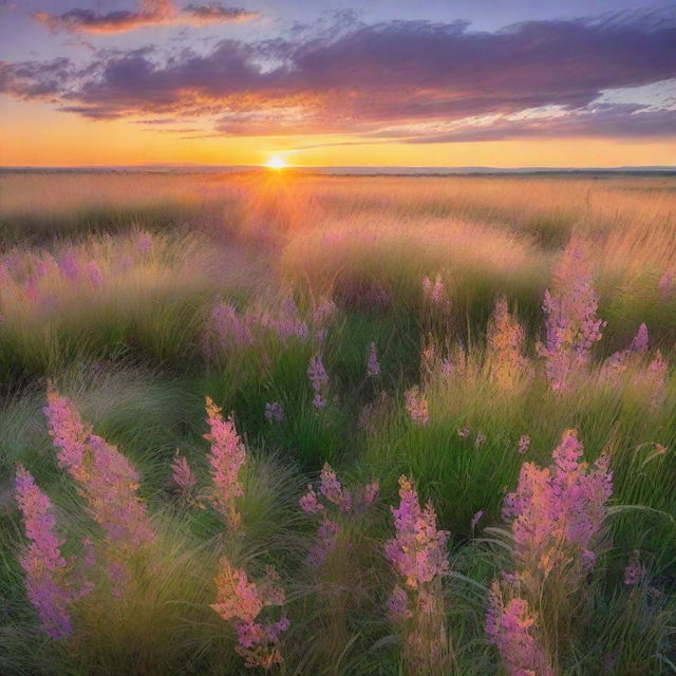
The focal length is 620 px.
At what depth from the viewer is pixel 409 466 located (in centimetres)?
239

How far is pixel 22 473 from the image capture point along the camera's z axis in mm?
1375

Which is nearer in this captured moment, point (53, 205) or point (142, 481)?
point (142, 481)

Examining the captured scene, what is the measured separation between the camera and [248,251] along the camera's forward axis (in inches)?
345

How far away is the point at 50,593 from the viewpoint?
143cm

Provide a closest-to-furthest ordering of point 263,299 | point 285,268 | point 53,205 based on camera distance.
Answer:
point 263,299, point 285,268, point 53,205

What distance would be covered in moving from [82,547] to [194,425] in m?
1.29

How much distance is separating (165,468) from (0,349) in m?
1.82

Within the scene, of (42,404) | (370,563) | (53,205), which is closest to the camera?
(370,563)

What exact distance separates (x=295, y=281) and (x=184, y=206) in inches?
366

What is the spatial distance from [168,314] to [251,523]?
2.41 metres

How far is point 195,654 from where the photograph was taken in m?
1.60

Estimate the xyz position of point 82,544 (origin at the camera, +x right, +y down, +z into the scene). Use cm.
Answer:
(-81, 66, 196)

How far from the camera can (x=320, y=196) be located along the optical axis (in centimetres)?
1872

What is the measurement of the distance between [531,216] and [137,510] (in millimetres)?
11865

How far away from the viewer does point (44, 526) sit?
139cm

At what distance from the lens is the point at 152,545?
1724mm

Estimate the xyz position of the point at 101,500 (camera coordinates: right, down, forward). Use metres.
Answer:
(-0.56, 0.39, 1.47)

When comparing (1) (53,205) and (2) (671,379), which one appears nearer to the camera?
(2) (671,379)

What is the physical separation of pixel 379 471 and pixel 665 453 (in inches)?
43.7

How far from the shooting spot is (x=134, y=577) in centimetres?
162

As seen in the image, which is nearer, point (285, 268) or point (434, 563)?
point (434, 563)

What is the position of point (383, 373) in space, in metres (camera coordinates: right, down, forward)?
(0.28, 0.22, 3.83)
